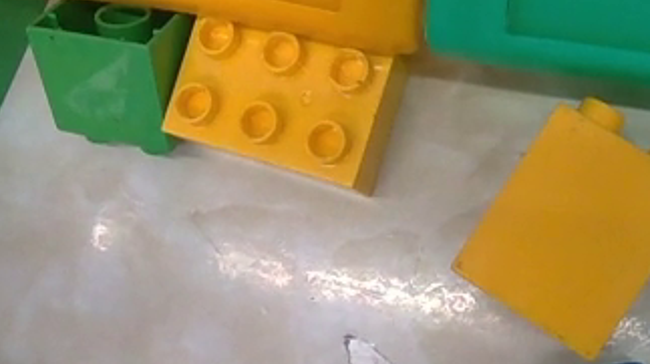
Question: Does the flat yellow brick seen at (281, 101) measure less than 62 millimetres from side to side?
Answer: Yes.

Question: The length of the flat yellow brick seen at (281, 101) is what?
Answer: Best guess, 48 millimetres.

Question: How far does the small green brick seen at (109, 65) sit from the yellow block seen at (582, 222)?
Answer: It's about 107 millimetres.

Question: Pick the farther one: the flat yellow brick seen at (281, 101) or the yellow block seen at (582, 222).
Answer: The flat yellow brick is more distant.

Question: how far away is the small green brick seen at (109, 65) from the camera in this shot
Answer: Maybe 177 millimetres.

